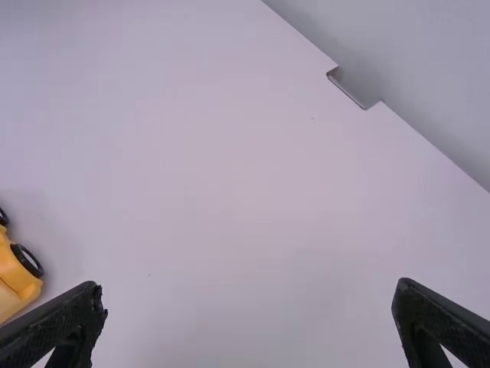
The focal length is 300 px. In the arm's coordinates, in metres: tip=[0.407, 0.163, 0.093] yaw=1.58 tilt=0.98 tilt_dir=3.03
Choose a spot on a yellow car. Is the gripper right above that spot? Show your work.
Yellow car: pixel (21, 271)
Going straight down, the gripper lands at: (216, 330)
Offset right in the image ≈ -0.126 m
Offset up in the image ≈ 0.030 m
Image right, in the arm's axes = (cos(yaw), sin(yaw)) = (cos(1.58), sin(1.58)) = (-0.009, 1.000)
Image up, in the arm's axes = (-sin(yaw), cos(yaw)) = (-1.000, -0.009)
Move = offset right × image right + offset up × image up = -0.126 × (-0.009, 1.000) + 0.030 × (-1.000, -0.009) = (-0.029, -0.126) m
Goal = tip + move = (0.407, 0.163) + (-0.029, -0.126) = (0.378, 0.037) m
Length of the move = √((-0.029)² + (-0.126)²) = 0.129 m
Lined up (within 0.02 m)? 0.129 ≥ 0.02, so no
